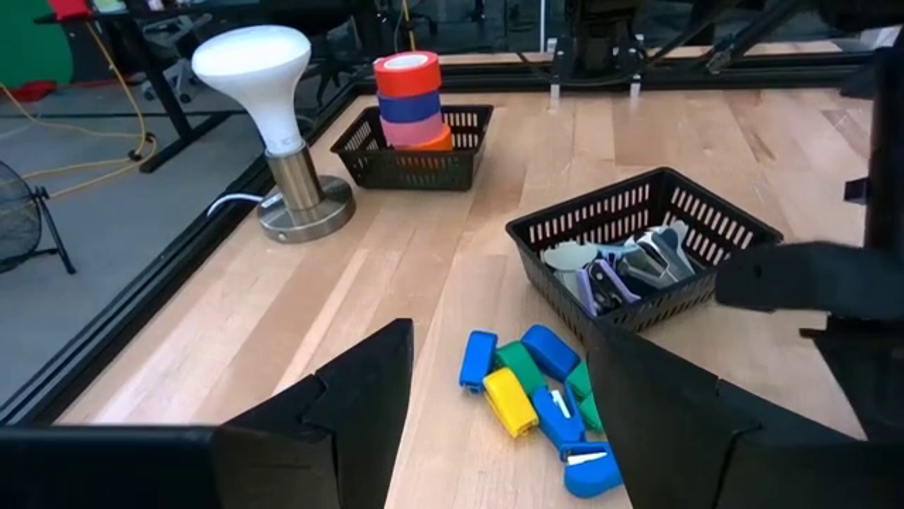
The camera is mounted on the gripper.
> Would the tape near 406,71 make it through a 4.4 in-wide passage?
yep
